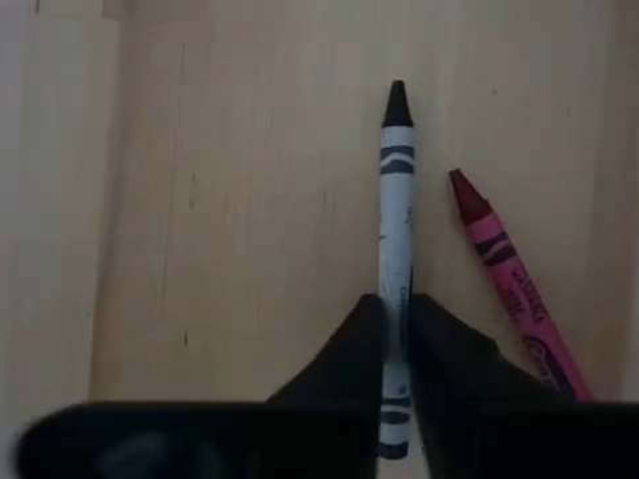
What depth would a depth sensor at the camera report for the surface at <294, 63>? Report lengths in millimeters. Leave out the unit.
97
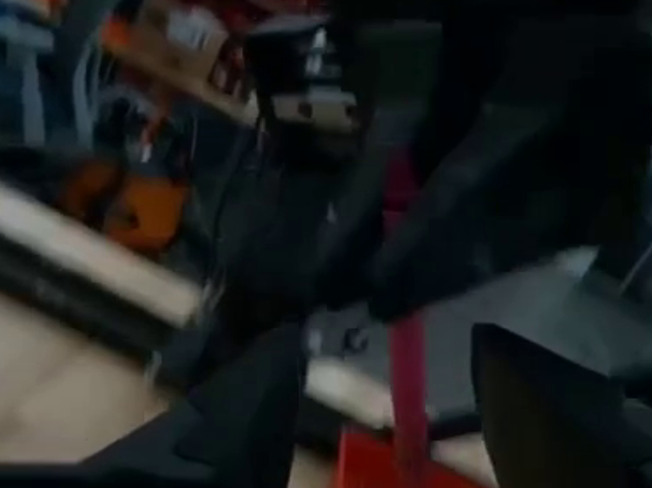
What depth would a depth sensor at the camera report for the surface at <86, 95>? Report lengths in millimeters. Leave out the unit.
1996
